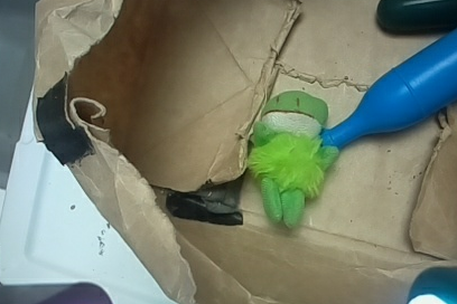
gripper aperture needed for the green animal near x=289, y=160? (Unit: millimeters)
The green animal near x=289, y=160: about 45mm.
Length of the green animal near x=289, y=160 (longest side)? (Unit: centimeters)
My estimate is 6.8cm.
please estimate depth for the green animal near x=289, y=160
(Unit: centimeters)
It's about 20.0cm away.
